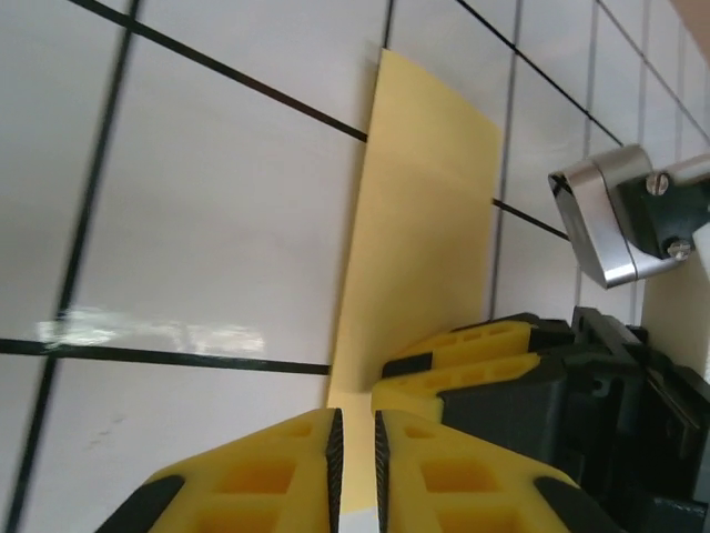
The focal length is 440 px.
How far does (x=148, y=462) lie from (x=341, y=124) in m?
0.142

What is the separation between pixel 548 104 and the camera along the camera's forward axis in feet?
0.955

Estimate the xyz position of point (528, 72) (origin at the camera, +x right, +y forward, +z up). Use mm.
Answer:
(111, 276, 124)

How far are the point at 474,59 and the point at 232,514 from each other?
25.0 centimetres

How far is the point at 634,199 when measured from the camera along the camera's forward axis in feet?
0.418

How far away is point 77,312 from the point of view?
124mm

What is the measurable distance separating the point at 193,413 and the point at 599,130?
1.146 feet

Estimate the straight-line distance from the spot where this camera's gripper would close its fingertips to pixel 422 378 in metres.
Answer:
0.069

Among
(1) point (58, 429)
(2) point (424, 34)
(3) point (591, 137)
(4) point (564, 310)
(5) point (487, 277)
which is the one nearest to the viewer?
(1) point (58, 429)

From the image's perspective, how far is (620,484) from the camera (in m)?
0.126

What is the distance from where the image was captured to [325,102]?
179 millimetres

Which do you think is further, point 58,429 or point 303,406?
point 303,406

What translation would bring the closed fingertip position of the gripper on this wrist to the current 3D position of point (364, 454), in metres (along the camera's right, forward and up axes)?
(0.003, 0.092, -0.045)

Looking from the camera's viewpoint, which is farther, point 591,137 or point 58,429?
point 591,137

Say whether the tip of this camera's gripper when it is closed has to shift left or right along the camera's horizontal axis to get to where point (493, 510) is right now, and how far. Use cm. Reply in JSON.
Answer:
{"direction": "right", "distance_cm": 1.7}

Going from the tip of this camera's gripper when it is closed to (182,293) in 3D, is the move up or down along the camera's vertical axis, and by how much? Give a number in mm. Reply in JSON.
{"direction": "up", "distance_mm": 26}

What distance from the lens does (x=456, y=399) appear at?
0.136 meters

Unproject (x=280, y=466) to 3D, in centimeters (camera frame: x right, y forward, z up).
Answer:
(-1.2, 7.1, -3.2)

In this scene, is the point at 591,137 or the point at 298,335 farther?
the point at 591,137

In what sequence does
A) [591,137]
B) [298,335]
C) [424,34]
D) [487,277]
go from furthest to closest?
[591,137], [487,277], [424,34], [298,335]

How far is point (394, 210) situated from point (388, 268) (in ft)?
0.088

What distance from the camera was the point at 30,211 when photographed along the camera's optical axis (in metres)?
0.118

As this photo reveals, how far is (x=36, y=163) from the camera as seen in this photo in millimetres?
119

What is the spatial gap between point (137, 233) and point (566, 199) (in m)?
0.137

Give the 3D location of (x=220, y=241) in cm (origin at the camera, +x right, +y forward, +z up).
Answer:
(-4.5, 15.0, 0.9)

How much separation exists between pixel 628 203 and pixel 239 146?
0.127m

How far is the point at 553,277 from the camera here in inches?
11.34
